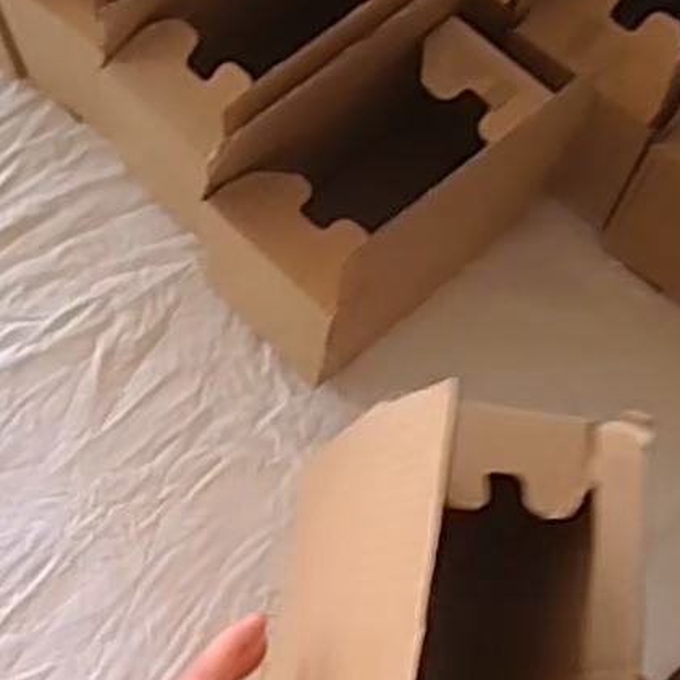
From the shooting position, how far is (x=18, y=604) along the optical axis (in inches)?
25.62

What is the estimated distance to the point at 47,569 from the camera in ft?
2.16

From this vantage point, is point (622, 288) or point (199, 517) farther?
point (622, 288)

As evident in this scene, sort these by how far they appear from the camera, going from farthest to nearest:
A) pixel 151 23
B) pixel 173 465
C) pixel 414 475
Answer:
pixel 173 465 > pixel 151 23 > pixel 414 475

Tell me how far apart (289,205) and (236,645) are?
0.807ft

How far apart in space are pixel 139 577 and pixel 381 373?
0.655 ft

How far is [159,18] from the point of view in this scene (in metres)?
0.61

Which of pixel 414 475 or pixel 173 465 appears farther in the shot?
pixel 173 465

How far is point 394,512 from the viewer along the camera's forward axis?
0.46 m

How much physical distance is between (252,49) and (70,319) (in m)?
0.22

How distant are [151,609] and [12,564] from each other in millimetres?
91

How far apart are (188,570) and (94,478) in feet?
0.27

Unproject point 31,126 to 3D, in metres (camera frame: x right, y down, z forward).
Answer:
(-0.222, -0.154, 0.768)

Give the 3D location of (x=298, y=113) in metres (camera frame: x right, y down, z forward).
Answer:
(-0.023, -0.123, 0.591)

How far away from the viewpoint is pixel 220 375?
709mm

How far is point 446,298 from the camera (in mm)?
734

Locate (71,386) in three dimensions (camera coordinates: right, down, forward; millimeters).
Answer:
(-174, 30, 700)

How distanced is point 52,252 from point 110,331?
0.246ft

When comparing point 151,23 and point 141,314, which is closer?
point 151,23

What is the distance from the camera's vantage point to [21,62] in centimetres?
76.7

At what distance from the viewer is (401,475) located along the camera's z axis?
467 millimetres

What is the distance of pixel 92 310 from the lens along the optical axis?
72.0cm

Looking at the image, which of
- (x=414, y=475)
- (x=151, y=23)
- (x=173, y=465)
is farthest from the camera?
(x=173, y=465)
